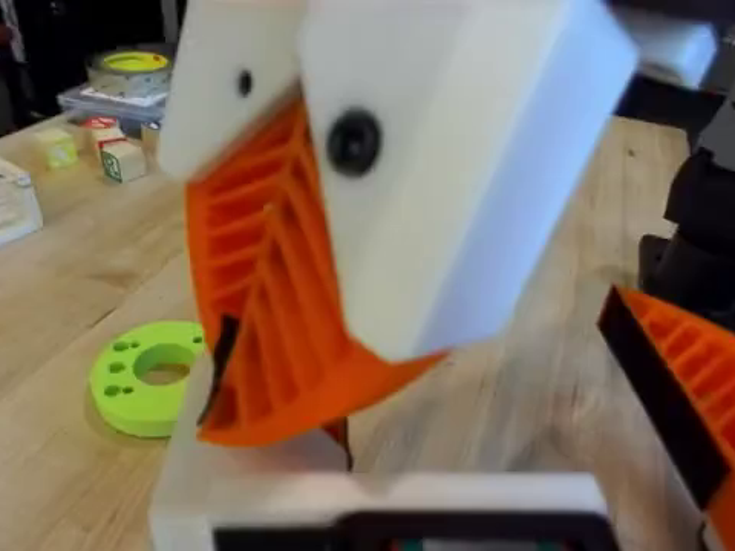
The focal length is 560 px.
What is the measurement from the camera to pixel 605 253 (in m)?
0.56

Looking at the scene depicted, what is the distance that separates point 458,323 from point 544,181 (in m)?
0.03

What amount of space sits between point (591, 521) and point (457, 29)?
0.08m

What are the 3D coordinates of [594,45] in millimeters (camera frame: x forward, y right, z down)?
(83, 33, -34)

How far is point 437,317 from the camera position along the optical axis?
0.10 meters

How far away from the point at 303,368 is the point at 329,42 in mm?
64

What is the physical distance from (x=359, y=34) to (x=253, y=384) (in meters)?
0.08

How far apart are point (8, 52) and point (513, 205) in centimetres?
297.2

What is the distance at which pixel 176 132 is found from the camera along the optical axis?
0.468ft

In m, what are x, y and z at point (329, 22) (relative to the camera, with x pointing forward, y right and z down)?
(0.096, -0.006, -0.044)

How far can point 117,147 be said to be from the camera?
1.863 feet

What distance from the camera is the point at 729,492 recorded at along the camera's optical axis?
13.8cm

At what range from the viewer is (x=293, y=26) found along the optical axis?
0.11m

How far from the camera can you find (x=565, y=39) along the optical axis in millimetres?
79

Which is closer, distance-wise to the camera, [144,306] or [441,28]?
[441,28]

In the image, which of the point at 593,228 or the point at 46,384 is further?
the point at 593,228

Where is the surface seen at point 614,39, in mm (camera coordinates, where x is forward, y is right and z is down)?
(86, 37, -35)

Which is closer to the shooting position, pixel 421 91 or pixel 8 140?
pixel 421 91

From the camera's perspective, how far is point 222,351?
0.14 m

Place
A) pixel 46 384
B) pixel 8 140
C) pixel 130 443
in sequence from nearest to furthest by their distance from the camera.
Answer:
pixel 130 443, pixel 46 384, pixel 8 140

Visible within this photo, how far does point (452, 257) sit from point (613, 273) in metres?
0.49

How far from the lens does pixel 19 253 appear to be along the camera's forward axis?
0.46 meters

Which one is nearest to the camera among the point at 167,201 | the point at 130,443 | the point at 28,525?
the point at 28,525
